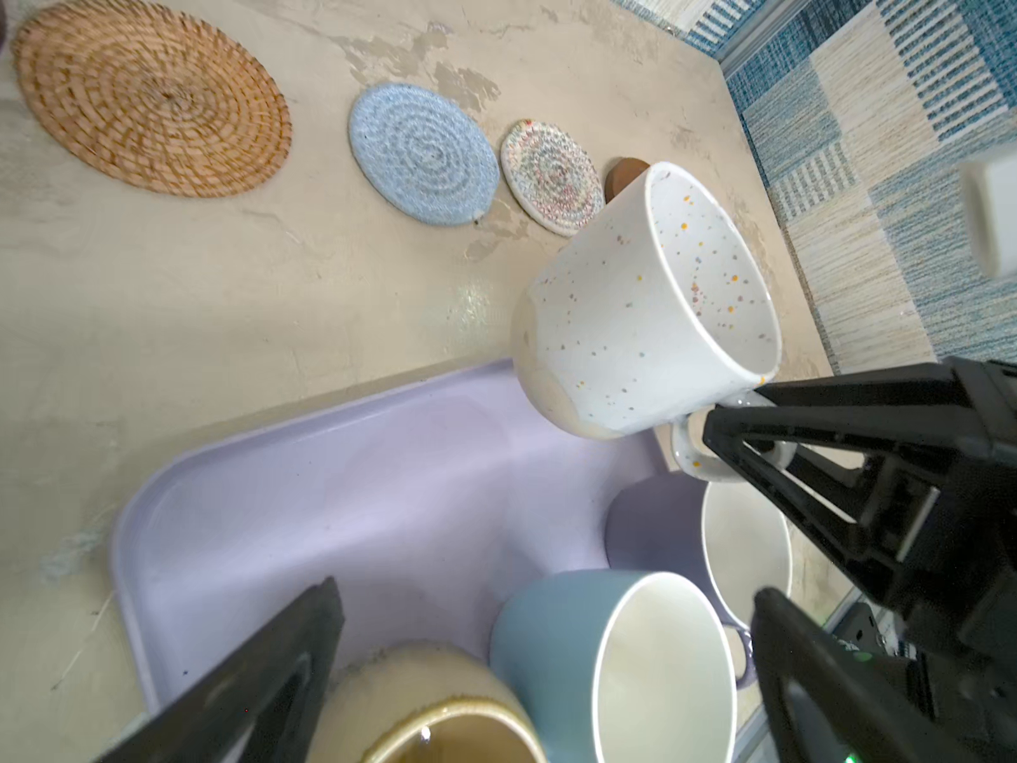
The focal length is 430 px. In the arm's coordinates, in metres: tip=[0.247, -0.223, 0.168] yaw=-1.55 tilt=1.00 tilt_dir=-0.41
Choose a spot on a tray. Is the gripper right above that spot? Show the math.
Tray: pixel (354, 475)
Spot straight below the gripper: (369, 589)
Error right in the picture ≈ -0.016 m
Error up in the picture ≈ 0.050 m
Picture right, in the arm's axes = (cos(yaw), sin(yaw)) = (cos(-1.55), sin(-1.55)) = (0.021, -1.000)
Picture up, in the arm's axes = (-sin(yaw), cos(yaw)) = (1.000, 0.021)
Move = error right * picture right + error up * picture up = -0.016 * (0.021, -1.000) + 0.050 * (1.000, 0.021) = (0.050, 0.017) m
Goal = tip + move = (0.247, -0.223) + (0.050, 0.017) = (0.297, -0.206) m
Distance to move = sqrt(0.050^2 + 0.017^2) = 0.053 m
Lined up (within 0.02 m)? 0.053 >= 0.02, so no
